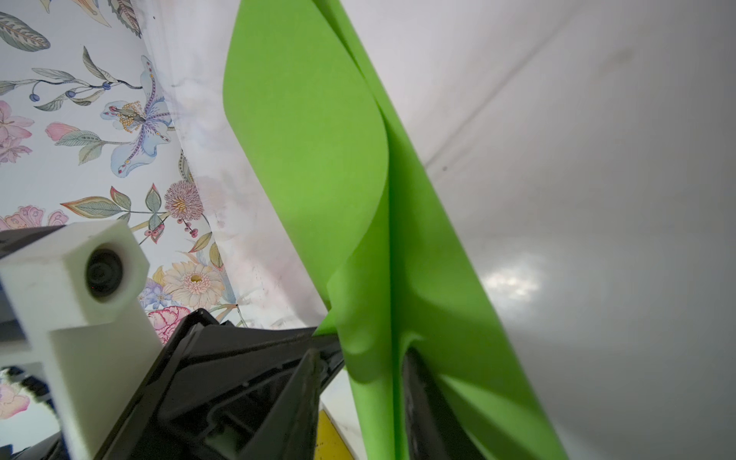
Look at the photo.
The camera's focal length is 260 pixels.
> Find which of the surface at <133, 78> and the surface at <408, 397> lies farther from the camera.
the surface at <133, 78>
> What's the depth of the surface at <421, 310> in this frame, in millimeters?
~82 mm
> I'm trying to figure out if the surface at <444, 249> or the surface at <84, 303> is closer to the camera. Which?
the surface at <444, 249>
